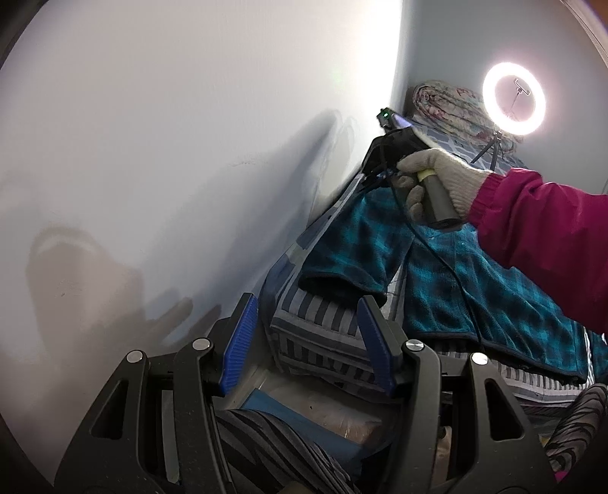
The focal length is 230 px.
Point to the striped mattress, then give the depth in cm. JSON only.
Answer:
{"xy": [319, 323], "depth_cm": 25.2}

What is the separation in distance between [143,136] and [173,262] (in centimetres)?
9.4

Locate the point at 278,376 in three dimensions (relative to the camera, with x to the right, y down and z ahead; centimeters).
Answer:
(-5.7, 29.3, 45.0)

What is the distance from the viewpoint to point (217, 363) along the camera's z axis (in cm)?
7.2

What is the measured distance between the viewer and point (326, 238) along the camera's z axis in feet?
1.148

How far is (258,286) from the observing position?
0.991 ft

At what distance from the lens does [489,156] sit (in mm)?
881

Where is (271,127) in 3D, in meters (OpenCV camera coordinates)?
(-0.031, -0.111, 0.202)

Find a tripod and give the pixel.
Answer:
(513,99)

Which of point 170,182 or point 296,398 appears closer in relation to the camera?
point 170,182

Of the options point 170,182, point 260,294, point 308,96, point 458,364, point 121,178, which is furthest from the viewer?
point 260,294

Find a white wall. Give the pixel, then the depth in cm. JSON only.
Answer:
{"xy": [190, 152], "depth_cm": 13.3}

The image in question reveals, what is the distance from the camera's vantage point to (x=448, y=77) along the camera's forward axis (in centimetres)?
106.2

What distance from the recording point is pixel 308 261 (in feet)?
1.026

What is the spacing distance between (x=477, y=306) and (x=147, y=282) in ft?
1.249

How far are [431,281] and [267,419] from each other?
27.9 centimetres

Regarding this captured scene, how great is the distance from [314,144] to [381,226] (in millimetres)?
178

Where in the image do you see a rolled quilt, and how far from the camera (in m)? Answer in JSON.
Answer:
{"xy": [448, 106], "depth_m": 1.006}

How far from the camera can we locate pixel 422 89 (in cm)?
103.0

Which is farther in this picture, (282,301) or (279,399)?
(279,399)

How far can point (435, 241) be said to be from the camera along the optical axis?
35.8 cm
